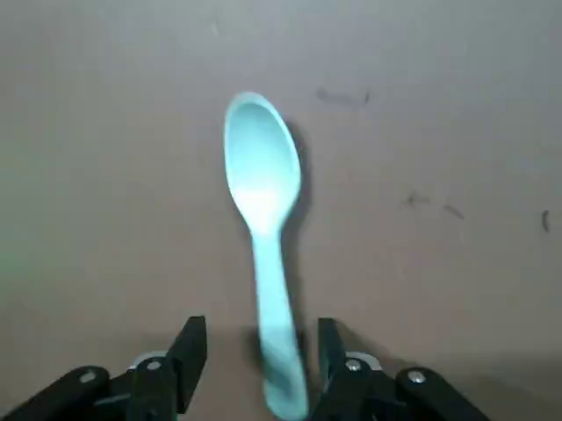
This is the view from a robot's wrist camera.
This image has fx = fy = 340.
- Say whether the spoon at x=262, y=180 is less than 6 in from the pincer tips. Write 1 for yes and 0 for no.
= 1
